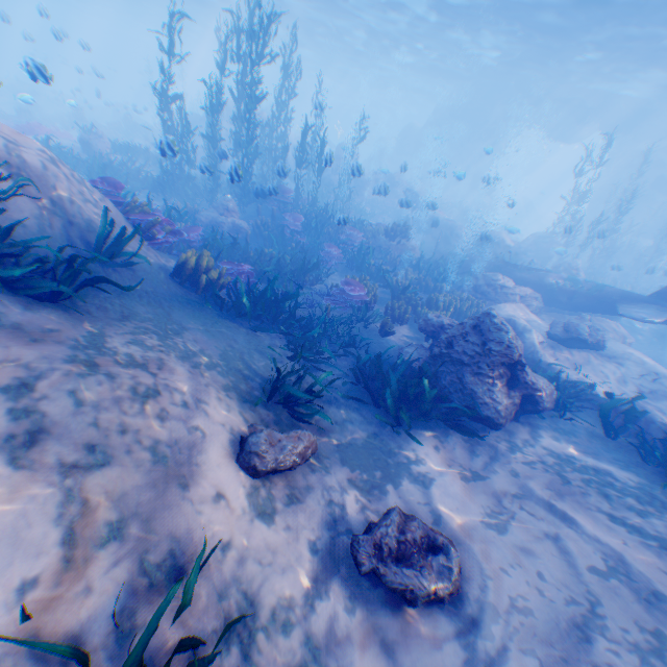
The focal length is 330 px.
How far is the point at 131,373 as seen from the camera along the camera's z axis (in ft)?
12.9

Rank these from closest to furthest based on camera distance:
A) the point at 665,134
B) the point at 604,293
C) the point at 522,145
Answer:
the point at 604,293 < the point at 665,134 < the point at 522,145

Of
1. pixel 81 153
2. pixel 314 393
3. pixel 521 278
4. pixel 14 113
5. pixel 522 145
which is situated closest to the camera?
pixel 314 393

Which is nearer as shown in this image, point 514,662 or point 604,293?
point 514,662

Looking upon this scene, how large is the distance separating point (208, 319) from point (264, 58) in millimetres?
11933

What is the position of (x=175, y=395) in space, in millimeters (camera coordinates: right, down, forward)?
(-1920, 754, 4055)

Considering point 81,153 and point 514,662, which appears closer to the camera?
point 514,662

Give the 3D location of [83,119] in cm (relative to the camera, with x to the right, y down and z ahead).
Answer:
(-2080, -1785, 2780)

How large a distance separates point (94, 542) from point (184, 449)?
1.10 meters

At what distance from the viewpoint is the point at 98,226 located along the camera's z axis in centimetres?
658

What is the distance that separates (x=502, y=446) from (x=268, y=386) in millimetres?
4464

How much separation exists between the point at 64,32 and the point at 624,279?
3505cm

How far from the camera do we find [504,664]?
10.3 feet

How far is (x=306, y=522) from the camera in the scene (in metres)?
4.09

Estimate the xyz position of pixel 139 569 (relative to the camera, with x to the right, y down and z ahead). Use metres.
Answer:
(-1.57, 1.90, 2.69)

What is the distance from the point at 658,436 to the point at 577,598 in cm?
564

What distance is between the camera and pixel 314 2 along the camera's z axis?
24.6 metres

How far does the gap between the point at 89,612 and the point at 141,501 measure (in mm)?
771

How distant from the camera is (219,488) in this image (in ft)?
11.8

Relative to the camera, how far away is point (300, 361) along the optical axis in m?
7.28

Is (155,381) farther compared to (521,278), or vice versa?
(521,278)

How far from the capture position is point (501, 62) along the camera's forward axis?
26484 mm

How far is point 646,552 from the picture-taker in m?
4.06
